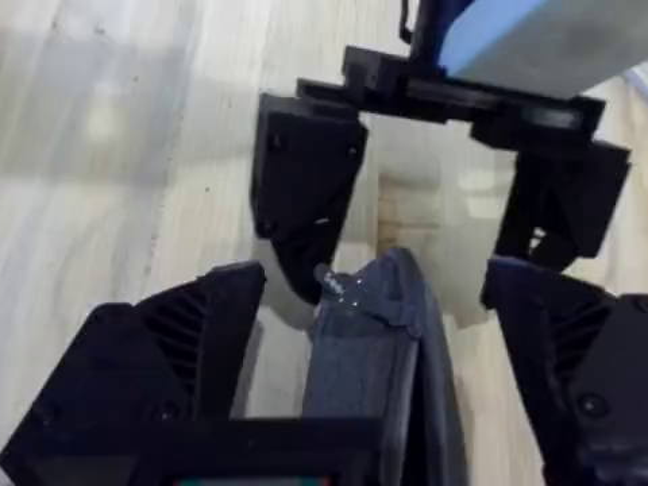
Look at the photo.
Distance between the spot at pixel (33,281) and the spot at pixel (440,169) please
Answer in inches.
approximately 10.5 in

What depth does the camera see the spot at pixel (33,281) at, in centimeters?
approximately 29.4 cm

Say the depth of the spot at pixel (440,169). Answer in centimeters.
approximately 35.9 cm

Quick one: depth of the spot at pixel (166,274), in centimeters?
approximately 30.6 cm

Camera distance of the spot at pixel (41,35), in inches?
approximately 13.5 in

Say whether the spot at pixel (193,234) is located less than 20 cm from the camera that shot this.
no

